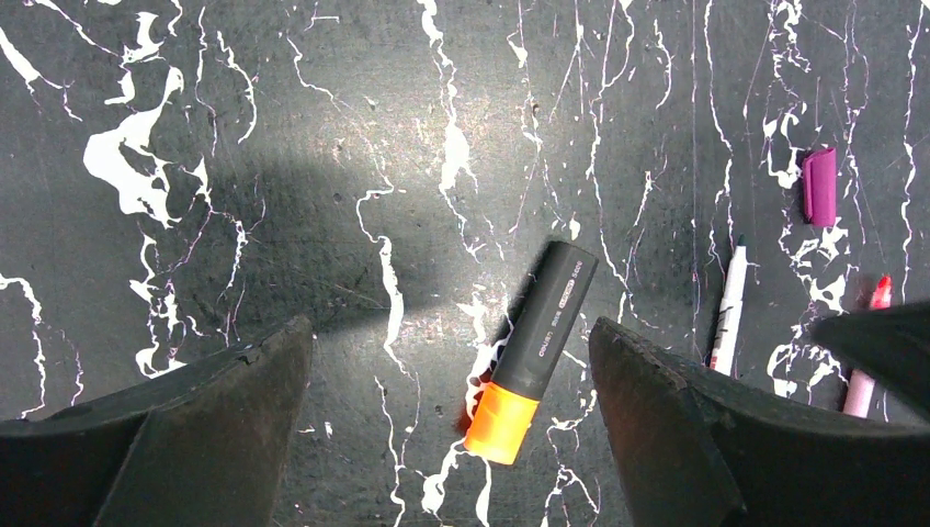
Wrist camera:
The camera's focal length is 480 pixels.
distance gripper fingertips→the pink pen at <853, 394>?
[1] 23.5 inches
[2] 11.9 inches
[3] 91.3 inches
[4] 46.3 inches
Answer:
[2]
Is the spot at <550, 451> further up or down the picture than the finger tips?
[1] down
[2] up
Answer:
[1]
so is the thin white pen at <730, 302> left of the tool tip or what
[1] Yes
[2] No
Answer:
[2]
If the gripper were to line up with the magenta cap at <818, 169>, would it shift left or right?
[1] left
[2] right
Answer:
[2]
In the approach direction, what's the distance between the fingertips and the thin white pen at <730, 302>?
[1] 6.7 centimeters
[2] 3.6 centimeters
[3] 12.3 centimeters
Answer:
[1]
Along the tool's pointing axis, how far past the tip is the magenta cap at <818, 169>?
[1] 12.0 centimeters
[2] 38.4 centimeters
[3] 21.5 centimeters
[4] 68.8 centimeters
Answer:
[1]
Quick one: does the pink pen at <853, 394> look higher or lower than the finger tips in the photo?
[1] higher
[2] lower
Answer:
[2]
